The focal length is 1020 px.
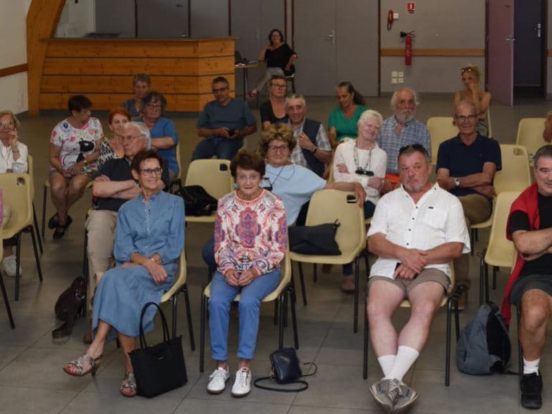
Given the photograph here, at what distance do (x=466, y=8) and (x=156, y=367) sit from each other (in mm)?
13633

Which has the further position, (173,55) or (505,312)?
(173,55)

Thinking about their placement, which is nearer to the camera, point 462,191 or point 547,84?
point 462,191

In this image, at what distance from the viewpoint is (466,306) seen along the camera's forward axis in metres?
6.06

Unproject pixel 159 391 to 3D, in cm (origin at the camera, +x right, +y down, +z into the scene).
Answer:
(-55, 88, 487)

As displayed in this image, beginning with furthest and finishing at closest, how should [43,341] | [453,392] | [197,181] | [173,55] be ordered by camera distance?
[173,55]
[197,181]
[43,341]
[453,392]

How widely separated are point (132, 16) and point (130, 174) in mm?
12588

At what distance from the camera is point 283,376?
4.94 m

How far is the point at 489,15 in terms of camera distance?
16996mm

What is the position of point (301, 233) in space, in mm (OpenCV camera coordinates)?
(143, 151, 5749)

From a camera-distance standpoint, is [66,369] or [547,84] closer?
[66,369]

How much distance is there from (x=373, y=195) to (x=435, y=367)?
1701 mm

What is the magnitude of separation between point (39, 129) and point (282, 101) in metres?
6.46

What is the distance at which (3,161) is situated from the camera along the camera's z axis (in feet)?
23.7

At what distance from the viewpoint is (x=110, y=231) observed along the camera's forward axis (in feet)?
19.1

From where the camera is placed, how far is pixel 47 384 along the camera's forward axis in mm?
5103

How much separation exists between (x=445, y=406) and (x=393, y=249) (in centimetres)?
89

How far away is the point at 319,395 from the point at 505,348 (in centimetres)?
94

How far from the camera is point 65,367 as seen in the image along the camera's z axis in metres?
4.99

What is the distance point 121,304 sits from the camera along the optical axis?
5079 millimetres

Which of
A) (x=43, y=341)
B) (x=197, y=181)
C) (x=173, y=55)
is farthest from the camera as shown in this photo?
(x=173, y=55)

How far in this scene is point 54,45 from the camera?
602 inches

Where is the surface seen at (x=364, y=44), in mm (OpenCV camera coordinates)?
(1535, -2826, 17761)
